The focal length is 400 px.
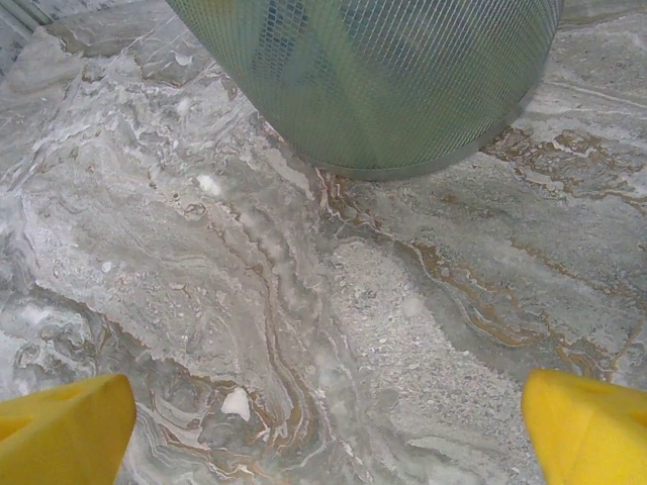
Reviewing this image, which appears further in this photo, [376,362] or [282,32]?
[376,362]

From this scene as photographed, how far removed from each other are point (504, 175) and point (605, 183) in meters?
0.054

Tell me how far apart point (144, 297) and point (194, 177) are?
0.110m

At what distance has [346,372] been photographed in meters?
0.235

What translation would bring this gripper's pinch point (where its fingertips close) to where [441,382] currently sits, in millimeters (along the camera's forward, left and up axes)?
(122, -63, -41)

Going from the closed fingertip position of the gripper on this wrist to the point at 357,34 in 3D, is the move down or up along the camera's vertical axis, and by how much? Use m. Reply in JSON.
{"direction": "up", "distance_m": 0.124}

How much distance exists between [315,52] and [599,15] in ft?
0.739

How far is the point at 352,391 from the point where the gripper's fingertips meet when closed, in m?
0.146

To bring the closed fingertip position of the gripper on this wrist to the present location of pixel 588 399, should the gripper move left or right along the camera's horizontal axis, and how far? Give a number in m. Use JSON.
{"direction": "right", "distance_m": 0.049}

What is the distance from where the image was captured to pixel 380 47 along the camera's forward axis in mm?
173

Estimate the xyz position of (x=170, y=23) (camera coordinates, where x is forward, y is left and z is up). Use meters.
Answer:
(0.461, 0.182, 0.259)

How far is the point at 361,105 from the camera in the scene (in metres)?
0.208

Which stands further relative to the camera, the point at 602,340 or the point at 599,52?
the point at 599,52

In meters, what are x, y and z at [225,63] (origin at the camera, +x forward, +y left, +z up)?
(0.221, 0.056, 0.101)

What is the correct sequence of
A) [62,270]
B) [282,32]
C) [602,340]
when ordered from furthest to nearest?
[62,270], [602,340], [282,32]

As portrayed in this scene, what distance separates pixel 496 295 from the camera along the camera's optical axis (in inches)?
8.76

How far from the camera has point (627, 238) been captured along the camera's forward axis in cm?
21.1

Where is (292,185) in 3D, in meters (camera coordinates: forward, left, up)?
(0.304, 0.025, 0.044)

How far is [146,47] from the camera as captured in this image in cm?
45.8

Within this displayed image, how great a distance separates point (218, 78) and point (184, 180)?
0.380ft

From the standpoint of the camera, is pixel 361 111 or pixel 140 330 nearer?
pixel 361 111

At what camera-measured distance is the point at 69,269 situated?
355 millimetres

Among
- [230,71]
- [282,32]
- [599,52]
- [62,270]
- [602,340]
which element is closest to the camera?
[282,32]

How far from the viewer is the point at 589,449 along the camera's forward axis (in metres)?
0.072

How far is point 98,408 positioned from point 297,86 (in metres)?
0.171

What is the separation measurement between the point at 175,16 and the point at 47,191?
0.815 feet

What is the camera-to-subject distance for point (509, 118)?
0.258 metres
